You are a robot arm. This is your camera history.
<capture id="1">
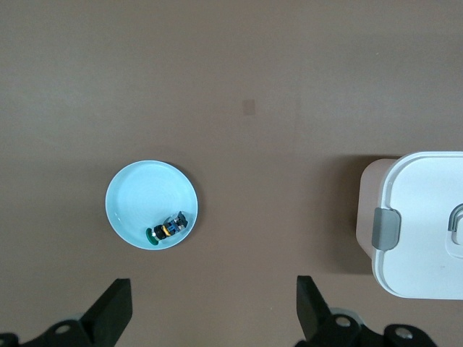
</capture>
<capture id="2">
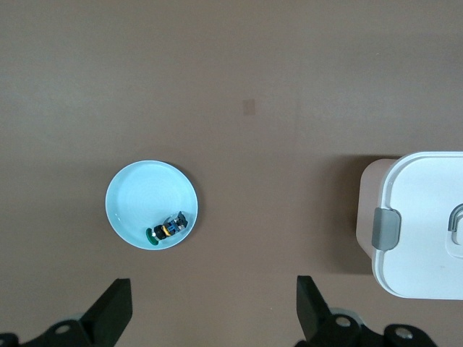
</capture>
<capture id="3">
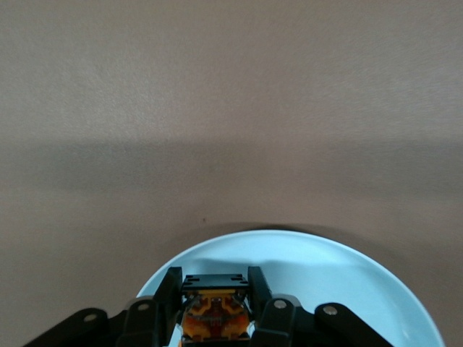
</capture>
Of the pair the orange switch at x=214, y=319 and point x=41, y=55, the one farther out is point x=41, y=55.
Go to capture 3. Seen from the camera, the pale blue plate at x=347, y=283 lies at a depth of 0.151 meters.
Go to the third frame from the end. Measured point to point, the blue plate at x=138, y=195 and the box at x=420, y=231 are 0.499 meters apart.
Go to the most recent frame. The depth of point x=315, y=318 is 0.107 meters.
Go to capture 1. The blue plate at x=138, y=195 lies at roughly 0.562 meters from the camera.
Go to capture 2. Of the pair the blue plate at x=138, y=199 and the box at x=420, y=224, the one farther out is the blue plate.
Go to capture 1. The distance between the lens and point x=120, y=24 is 0.516 meters.
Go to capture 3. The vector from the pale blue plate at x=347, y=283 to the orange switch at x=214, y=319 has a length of 0.074 meters.
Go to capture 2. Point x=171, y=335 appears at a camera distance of 0.620 meters.
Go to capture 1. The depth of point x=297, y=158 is 0.556 meters.
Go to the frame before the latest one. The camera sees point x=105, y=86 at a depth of 0.533 meters.
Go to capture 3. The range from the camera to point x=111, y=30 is 0.150 meters.
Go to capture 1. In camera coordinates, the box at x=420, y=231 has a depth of 0.428 meters.
